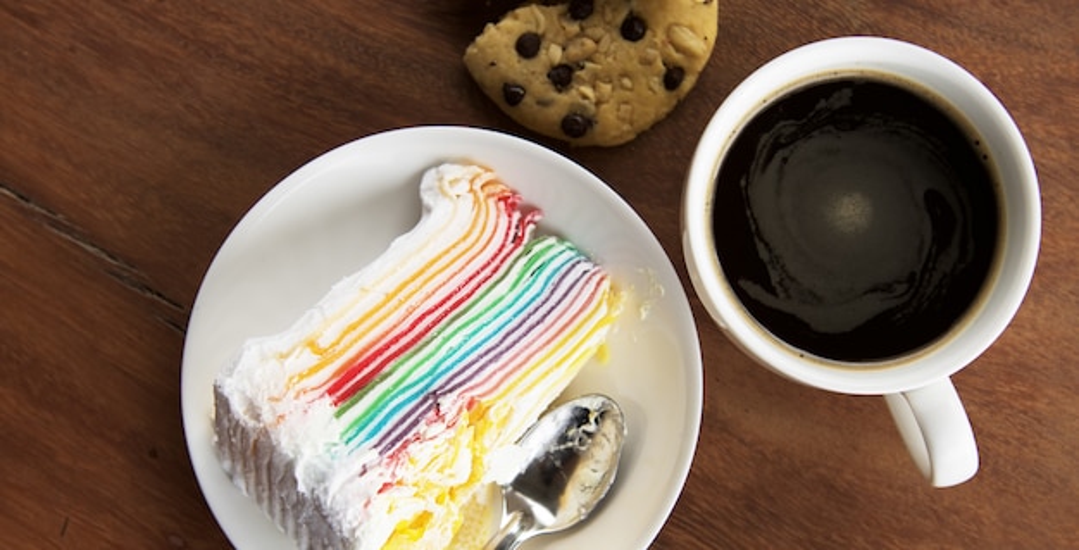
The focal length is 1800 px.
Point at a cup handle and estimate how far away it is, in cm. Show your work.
Location: (936, 431)
Edge pixels: (914, 390), (962, 481)
Apparent size = sqrt((962 - 914)^2 + (481 - 390)^2) = 103 px
True size ≈ 2.5 cm
Distance = focal length * true size / apparent size = 1800 * 2.5 / 103 = 43.7 cm
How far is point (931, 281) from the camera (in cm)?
44.1
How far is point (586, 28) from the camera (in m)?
0.49
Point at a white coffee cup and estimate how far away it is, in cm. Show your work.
Location: (955, 347)
Edge pixels: (814, 43), (959, 481)
Apparent size = sqrt((959 - 814)^2 + (481 - 43)^2) = 461 px
True size ≈ 11.1 cm
Distance = focal length * true size / apparent size = 1800 * 11.1 / 461 = 43.3 cm
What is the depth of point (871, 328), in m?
0.44
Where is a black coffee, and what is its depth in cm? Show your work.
Location: (857, 218)
Edge pixels: (729, 152), (978, 287)
Apparent size = sqrt((978 - 729)^2 + (287 - 152)^2) = 283 px
True size ≈ 6.9 cm
Distance = focal length * true size / apparent size = 1800 * 6.9 / 283 = 43.9 cm
